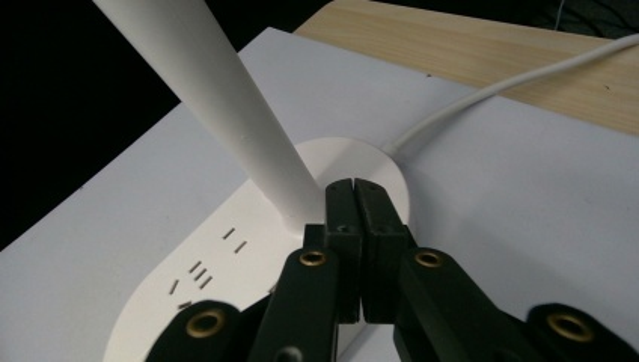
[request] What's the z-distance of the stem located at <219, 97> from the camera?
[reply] 9.8cm.
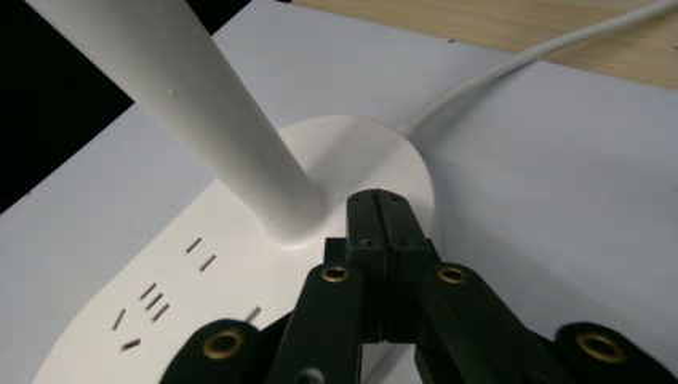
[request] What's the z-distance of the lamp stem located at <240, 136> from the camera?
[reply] 9.0cm.
